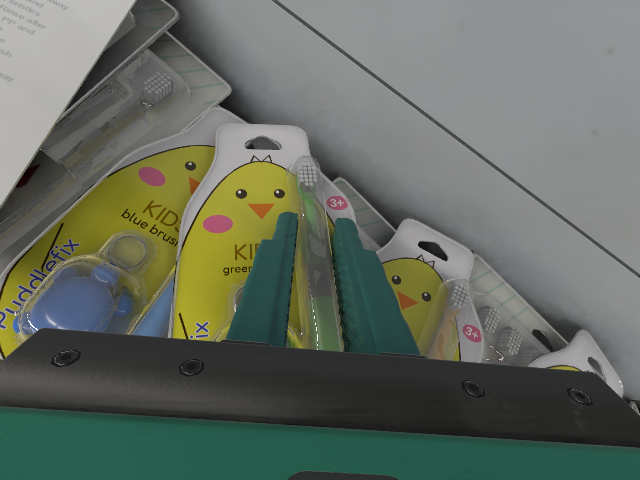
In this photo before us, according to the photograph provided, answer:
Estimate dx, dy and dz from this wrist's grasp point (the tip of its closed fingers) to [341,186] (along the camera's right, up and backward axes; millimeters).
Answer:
(21, 42, -86)

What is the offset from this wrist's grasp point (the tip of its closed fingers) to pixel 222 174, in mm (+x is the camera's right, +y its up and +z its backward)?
(-61, 39, -15)

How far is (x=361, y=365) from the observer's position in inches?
2.96

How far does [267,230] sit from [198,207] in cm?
4.4

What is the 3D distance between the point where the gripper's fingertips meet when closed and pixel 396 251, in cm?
8.2

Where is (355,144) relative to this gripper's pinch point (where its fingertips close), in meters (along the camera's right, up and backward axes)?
(0.031, 0.070, -0.059)

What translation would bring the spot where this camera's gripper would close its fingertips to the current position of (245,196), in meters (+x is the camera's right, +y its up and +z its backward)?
(-0.045, 0.024, -0.012)

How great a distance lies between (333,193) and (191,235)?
95 mm

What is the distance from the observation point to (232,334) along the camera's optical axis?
0.095 metres

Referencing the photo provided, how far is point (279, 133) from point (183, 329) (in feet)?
0.477

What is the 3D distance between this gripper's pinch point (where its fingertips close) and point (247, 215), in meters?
0.045

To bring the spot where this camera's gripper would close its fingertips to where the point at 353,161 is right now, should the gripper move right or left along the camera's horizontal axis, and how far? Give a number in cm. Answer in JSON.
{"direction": "right", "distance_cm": 3.1}

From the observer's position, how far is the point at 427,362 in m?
0.079

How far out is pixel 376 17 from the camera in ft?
0.614

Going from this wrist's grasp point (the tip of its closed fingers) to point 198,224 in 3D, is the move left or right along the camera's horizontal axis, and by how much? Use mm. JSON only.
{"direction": "left", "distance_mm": 70}

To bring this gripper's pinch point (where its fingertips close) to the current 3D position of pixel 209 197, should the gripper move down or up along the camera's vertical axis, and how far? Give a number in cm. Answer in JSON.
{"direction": "up", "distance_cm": 2.3}

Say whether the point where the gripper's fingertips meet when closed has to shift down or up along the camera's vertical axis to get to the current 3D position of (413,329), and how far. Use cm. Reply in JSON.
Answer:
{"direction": "down", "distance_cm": 6.5}

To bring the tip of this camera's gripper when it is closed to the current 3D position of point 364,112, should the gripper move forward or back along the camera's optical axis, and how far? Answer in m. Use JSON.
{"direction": "forward", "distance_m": 0.031}

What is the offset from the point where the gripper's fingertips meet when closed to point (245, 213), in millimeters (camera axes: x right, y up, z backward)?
(-44, 13, -8)

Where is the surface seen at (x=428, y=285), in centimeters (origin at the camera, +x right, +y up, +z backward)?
(8.0, -3.3, -25.3)
